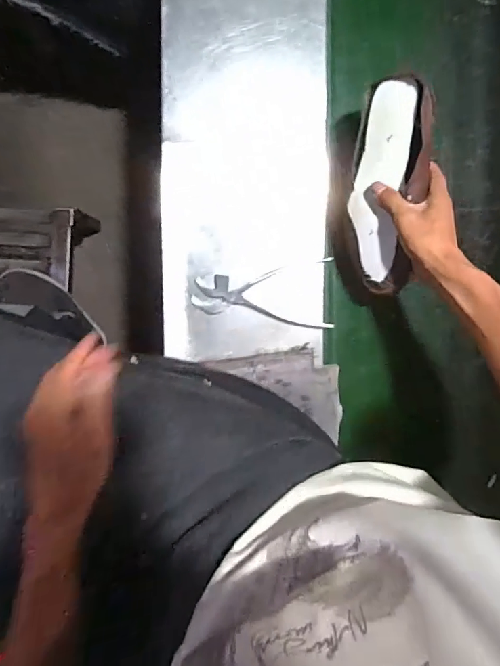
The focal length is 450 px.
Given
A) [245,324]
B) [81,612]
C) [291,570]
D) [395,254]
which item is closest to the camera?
[291,570]

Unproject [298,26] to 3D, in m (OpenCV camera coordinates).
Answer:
(0.067, -0.419, 0.575)

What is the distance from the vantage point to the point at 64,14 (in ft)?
2.923

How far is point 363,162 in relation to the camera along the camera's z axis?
0.551 m

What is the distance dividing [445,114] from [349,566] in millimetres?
614

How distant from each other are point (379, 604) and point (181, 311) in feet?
1.339

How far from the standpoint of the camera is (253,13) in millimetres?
570

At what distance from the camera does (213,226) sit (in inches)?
23.37

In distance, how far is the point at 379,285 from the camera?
0.580m

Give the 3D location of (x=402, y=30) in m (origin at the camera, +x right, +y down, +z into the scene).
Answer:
(0.225, -0.445, 0.615)

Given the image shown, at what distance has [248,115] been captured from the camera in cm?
59.0

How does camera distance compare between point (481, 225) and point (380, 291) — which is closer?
point (380, 291)

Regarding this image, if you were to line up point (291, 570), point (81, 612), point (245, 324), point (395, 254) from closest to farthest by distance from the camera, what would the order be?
1. point (291, 570)
2. point (81, 612)
3. point (395, 254)
4. point (245, 324)

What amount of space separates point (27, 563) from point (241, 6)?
2.215 ft

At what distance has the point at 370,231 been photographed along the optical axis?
1.849 ft

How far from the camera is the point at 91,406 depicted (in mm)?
430

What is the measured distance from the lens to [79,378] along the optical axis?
1.411ft

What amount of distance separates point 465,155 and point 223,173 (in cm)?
36.7

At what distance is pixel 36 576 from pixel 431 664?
0.323m

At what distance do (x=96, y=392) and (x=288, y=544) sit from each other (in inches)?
8.63

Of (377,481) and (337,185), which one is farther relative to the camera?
(337,185)

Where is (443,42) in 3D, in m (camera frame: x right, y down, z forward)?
(0.277, -0.416, 0.598)

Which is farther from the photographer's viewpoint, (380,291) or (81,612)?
(380,291)
